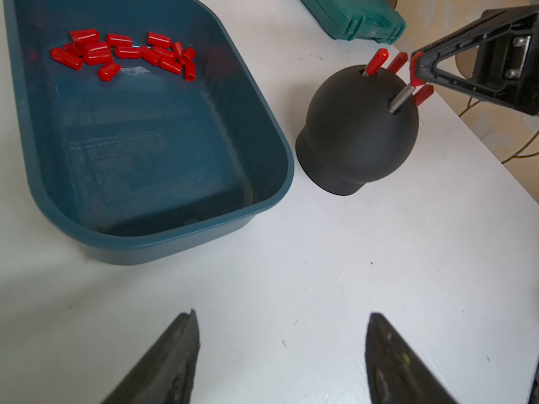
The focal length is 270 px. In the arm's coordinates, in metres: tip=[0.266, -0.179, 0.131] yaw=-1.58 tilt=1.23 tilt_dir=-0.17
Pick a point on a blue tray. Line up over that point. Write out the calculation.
Blue tray: pixel (158, 158)
Going straight down, the gripper lands at: (204, 373)
Error right in the picture ≈ -0.071 m
Error up in the picture ≈ 0.145 m
Picture right, in the arm's axes = (cos(yaw), sin(yaw)) = (cos(-1.58), sin(-1.58)) = (-0.009, -1.000)
Picture up, in the arm's axes = (-sin(yaw), cos(yaw)) = (1.000, -0.009)
Move = error right × picture right + error up × picture up = -0.071 × (-0.009, -1.000) + 0.145 × (1.000, -0.009) = (0.146, 0.070) m
Target = tip + move = (0.266, -0.179) + (0.146, 0.070) = (0.412, -0.109) m
Distance to move = √(0.146² + 0.070²) = 0.162 m
Lined up already (within 0.02 m)? 0.162 ≥ 0.02, so no
